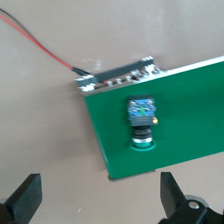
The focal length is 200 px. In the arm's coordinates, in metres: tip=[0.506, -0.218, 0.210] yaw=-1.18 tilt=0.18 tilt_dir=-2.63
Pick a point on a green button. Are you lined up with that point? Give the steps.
Green button: pixel (142, 122)
Where the gripper would land: (106, 115)
Error right in the picture ≈ 0.053 m
Error up in the picture ≈ -0.007 m
Picture right, in the arm's axes = (cos(yaw), sin(yaw)) = (cos(-1.18), sin(-1.18)) = (0.381, -0.925)
Picture up, in the arm's axes = (-sin(yaw), cos(yaw)) = (0.925, 0.381)
Move = error right × picture right + error up × picture up = 0.053 × (0.381, -0.925) + (-0.007) × (0.925, 0.381) = (0.014, -0.052) m
New position = tip + move = (0.506, -0.218) + (0.014, -0.052) = (0.520, -0.270) m
Length of the move = √(0.014² + (-0.052)²) = 0.054 m
Lined up (within 0.02 m)? 0.054 ≥ 0.02, so no
